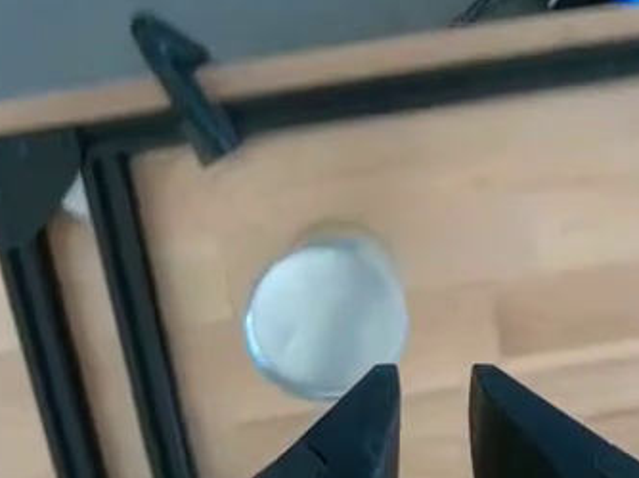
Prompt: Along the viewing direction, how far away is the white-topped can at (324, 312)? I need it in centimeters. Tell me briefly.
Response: It's roughly 25.8 centimetres from the lens.

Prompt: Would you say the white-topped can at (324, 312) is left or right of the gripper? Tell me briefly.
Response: Pretty sure it's left.

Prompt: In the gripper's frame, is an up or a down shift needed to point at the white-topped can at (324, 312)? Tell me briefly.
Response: Move down.

